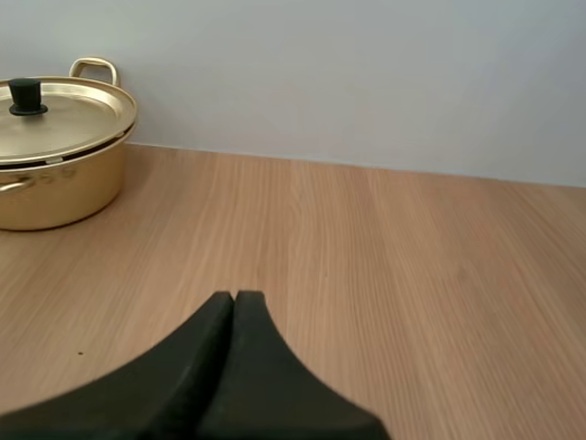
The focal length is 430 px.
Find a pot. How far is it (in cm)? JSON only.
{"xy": [27, 153], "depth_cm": 29.6}
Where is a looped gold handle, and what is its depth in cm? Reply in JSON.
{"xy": [86, 61], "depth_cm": 42.1}
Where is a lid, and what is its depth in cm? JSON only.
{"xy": [17, 121], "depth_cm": 33.1}
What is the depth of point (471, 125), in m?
0.460
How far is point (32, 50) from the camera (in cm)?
42.7
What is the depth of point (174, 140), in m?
0.476
